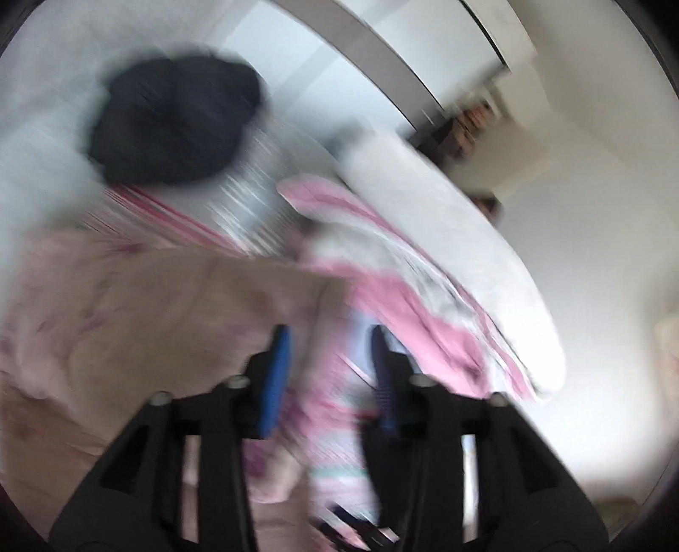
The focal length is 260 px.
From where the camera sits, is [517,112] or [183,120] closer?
[183,120]

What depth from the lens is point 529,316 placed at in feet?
1.386

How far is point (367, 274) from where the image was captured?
0.442 meters

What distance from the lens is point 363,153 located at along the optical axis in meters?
0.392

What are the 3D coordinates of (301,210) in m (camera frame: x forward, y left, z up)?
(0.486, 0.054, 0.108)

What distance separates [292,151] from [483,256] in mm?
855

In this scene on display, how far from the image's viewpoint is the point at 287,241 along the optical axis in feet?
1.839

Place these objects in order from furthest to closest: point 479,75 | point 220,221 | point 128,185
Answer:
1. point 479,75
2. point 220,221
3. point 128,185

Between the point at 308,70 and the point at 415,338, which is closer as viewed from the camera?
the point at 415,338

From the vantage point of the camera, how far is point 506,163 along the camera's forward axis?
2.064 metres

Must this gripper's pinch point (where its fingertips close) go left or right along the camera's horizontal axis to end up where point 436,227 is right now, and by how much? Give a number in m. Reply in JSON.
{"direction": "right", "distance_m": 0.180}

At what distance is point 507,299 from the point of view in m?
0.418

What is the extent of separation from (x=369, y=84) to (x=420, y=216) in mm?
1745

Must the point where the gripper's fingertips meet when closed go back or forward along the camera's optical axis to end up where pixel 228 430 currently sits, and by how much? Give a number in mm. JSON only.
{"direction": "back", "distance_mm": 73}

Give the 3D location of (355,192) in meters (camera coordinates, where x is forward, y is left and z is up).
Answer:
(0.455, -0.046, 0.136)

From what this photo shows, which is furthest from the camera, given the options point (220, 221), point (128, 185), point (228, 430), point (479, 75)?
point (479, 75)

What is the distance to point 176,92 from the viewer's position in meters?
0.357

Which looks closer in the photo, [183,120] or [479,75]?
[183,120]

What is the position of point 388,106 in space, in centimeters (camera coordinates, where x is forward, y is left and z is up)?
(171.6, -45.3, 125.1)

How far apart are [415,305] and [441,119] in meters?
2.004

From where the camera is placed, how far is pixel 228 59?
1.300ft

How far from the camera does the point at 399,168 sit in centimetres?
39.0

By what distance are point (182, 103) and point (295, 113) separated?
1.647m

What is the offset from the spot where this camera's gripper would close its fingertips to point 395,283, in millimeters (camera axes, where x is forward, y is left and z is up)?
(315, -114, 7)

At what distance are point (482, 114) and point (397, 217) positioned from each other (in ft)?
6.808

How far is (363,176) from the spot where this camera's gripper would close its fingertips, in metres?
0.346

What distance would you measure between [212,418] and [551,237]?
93.06 inches
